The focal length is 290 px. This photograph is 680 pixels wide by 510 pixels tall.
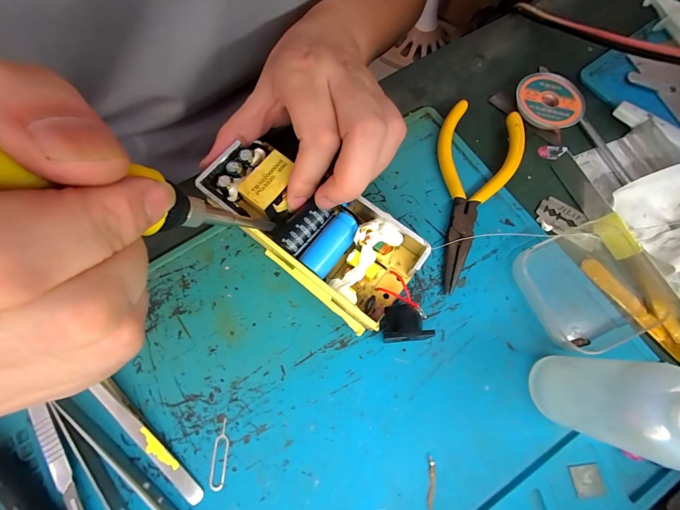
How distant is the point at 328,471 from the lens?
0.493 feet

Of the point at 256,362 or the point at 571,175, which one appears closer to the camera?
the point at 256,362

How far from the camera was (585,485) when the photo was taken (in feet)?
0.472

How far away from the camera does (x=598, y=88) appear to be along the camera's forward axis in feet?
0.689

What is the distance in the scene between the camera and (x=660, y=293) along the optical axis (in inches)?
6.30

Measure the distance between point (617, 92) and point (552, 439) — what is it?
23.6 centimetres

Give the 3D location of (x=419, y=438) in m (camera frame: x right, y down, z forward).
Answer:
(0.042, 0.097, 0.154)

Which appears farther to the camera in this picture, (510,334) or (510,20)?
(510,20)

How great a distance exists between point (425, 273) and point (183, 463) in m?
0.167

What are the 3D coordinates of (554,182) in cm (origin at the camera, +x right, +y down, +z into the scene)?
(14.5, -4.9, 19.6)

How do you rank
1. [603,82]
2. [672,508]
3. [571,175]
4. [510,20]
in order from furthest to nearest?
[510,20] → [603,82] → [571,175] → [672,508]

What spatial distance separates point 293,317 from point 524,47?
270 mm

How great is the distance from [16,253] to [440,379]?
6.78 inches

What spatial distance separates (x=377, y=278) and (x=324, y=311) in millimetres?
37

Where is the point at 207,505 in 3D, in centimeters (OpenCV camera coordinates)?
(-6.7, 12.6, 14.6)

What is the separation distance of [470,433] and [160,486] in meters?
0.162

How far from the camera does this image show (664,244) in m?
0.172

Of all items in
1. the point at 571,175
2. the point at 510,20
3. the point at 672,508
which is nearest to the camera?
the point at 672,508

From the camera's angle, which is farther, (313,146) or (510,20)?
(510,20)

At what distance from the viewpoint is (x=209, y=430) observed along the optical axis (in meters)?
0.156

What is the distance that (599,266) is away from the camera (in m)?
0.175

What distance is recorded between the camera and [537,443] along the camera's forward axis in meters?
0.150

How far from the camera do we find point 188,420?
158mm
